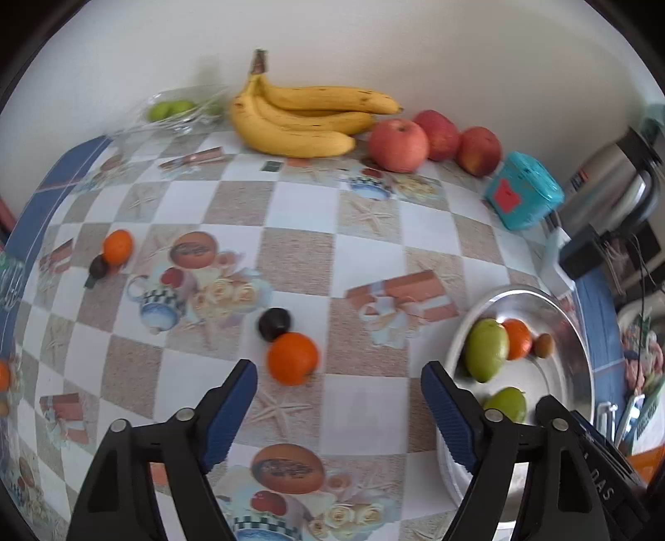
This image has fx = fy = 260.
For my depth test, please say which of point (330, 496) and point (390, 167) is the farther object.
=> point (390, 167)
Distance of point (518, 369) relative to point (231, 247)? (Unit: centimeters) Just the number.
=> 30.4
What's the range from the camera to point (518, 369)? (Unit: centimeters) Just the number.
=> 19.2
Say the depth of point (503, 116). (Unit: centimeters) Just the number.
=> 31.2
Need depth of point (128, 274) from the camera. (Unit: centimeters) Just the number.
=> 19.5
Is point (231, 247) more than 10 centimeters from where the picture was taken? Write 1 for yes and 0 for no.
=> 1
